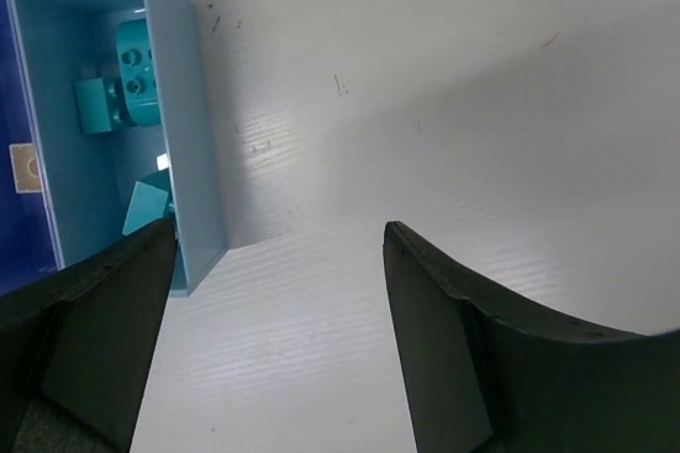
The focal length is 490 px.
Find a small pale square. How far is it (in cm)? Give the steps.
Position in the image: (26, 166)
Endpoints: (21, 143), (29, 193)
Size in pixels = sqrt((29 - 21)^2 + (193 - 143)^2) = 51 px
True size: about 3.2 cm
Distance from the camera = focal length * true size / size in pixels = 490 * 3.2 / 51 = 30.7 cm
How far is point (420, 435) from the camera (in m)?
0.10
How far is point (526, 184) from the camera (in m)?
0.29
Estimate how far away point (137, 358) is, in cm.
11.8
